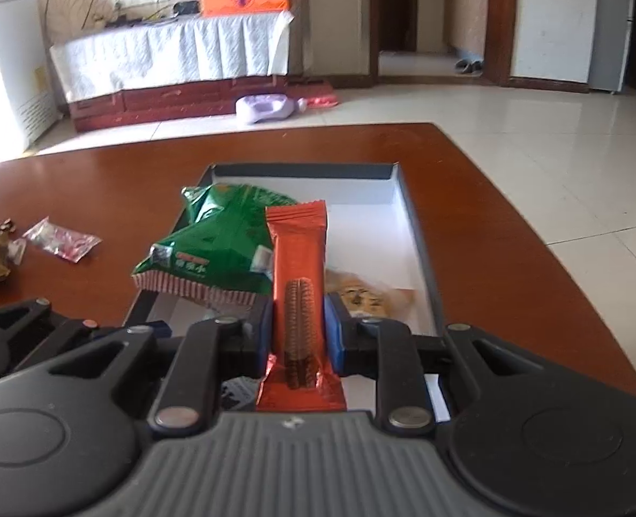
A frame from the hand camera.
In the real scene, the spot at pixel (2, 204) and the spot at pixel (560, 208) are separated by 1.510 meters, point to point.
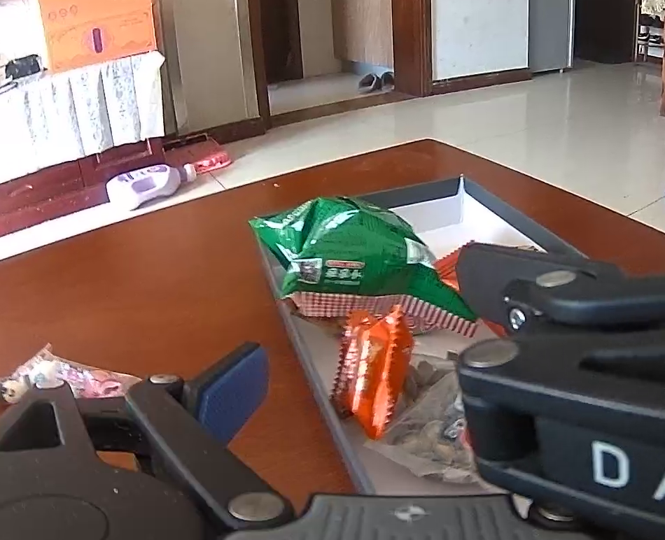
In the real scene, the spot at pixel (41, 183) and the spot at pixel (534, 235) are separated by 1.855 meters, point to point.
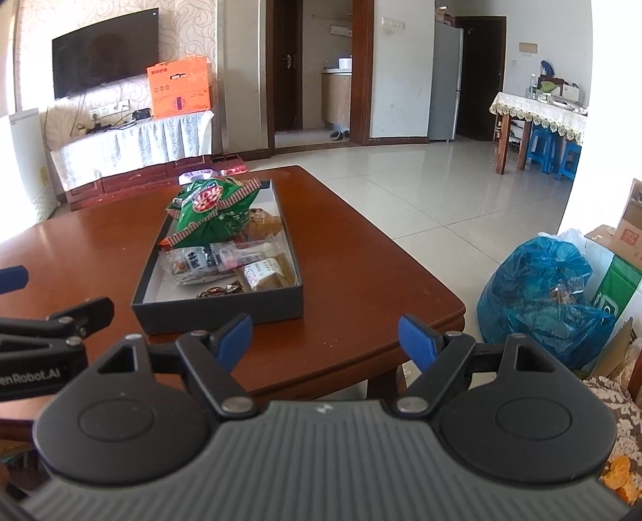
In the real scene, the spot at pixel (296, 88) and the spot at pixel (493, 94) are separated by 2.936 meters, point to point.
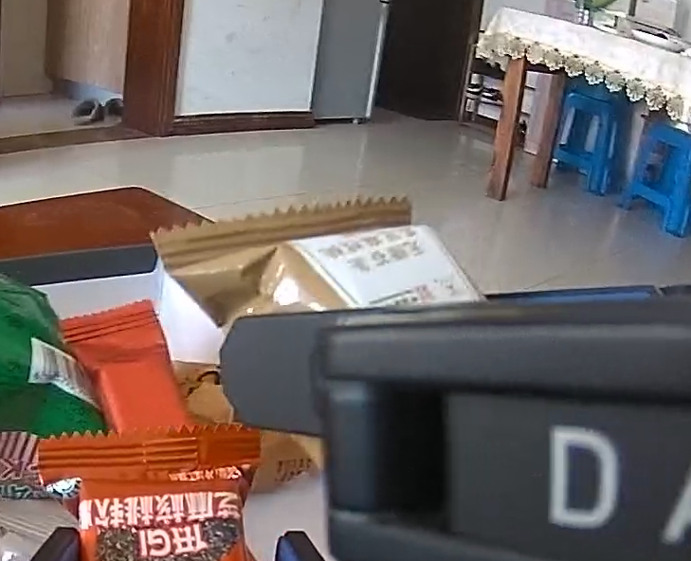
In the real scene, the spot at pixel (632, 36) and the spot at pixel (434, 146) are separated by 1.456 meters, point to point.
